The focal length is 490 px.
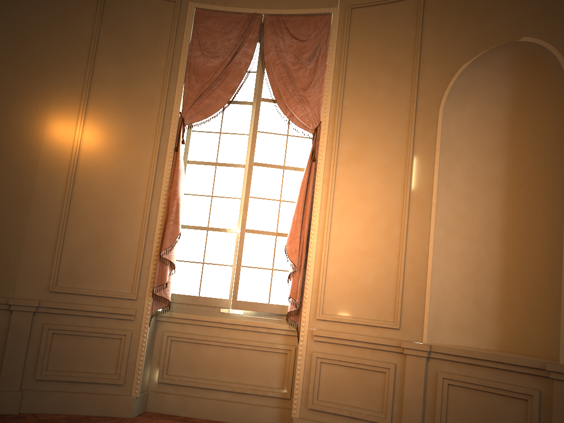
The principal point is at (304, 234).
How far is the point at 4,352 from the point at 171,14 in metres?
3.28

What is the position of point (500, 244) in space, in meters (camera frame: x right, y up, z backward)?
(1.54, -0.08, -3.82)

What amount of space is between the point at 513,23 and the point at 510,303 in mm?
2084

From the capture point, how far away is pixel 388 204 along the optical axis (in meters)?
3.95

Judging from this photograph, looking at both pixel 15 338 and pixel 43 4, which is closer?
pixel 15 338

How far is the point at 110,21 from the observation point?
4418mm

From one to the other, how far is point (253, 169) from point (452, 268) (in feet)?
6.39

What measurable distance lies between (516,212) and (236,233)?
2390mm

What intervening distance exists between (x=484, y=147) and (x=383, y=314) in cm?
158

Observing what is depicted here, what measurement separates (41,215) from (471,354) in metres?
3.56

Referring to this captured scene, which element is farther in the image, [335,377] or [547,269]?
[335,377]

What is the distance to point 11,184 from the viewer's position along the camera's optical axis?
4.01 m

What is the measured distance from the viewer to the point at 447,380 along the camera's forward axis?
3453 mm

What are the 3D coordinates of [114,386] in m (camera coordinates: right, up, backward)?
(-1.59, -1.28, -4.09)

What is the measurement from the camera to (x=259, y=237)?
14.4 feet

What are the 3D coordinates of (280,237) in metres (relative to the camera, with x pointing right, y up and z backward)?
(-0.22, -0.03, -4.41)

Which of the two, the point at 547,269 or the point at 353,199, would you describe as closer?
the point at 547,269

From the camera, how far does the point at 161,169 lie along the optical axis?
4370mm

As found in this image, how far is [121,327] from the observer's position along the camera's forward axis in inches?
164

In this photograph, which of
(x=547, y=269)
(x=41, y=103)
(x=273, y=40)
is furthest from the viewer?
(x=273, y=40)

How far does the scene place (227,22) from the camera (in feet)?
15.0

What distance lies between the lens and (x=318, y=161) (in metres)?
4.25

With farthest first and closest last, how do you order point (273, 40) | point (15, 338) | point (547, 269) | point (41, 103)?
point (273, 40) > point (41, 103) > point (15, 338) > point (547, 269)
